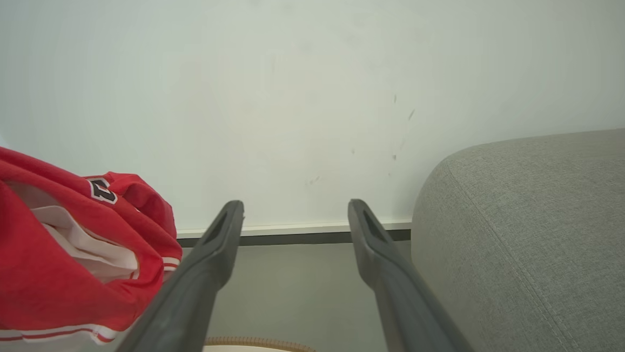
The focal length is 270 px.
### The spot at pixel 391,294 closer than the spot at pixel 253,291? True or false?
True

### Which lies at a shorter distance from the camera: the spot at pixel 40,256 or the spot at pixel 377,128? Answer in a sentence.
Pretty sure it's the spot at pixel 40,256.

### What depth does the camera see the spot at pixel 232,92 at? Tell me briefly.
Maybe 56.2 centimetres.

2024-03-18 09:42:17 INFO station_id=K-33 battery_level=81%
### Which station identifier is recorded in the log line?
The recorded station identifier is K-33.

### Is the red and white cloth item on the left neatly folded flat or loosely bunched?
The red and white cloth item is loosely bunched.

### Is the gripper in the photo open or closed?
The gripper is open.

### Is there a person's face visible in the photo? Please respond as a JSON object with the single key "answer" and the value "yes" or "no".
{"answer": "no"}

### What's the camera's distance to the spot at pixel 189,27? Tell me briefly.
Close to 50.9 centimetres.

